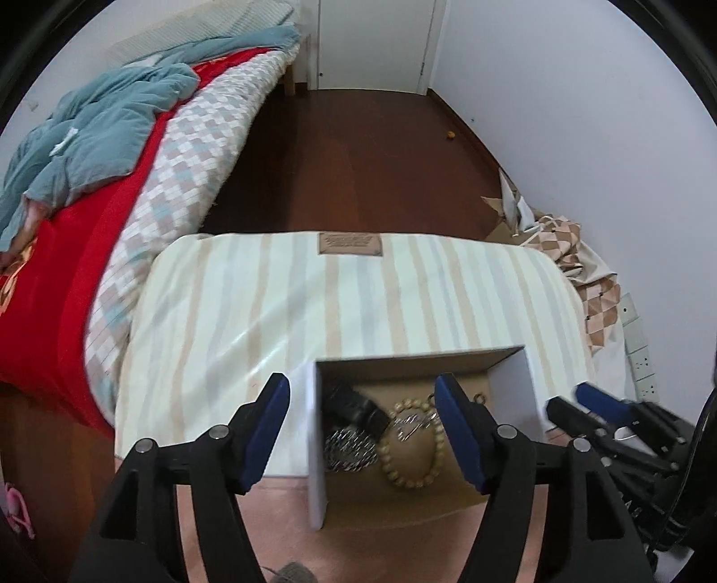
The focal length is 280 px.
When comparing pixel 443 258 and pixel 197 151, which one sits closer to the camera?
pixel 443 258

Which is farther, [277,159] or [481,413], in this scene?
[277,159]

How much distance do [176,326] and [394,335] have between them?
0.236 m

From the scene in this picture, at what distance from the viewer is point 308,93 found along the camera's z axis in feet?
5.176

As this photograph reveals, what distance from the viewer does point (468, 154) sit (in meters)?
1.293

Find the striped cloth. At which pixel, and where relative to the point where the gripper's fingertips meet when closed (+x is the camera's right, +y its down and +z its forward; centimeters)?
[359,292], offset (-0.1, -4.7, 16.1)

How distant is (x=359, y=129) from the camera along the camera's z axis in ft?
4.291

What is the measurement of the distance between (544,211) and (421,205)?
52.8 cm

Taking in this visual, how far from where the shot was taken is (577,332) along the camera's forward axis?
28.8cm

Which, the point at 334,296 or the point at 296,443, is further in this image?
the point at 334,296

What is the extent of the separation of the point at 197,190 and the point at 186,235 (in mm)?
88

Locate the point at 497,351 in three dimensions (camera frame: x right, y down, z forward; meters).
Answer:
(0.111, 0.038, 0.201)

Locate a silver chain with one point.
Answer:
(350,449)

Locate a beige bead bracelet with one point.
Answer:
(417, 467)

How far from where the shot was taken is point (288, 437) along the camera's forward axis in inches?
8.56

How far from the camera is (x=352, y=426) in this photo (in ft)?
0.738

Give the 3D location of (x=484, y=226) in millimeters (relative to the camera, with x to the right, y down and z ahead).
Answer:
(510, -318, 1020)

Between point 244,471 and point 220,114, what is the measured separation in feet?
2.324

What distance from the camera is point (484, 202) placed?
1094mm

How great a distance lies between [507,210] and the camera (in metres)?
0.741
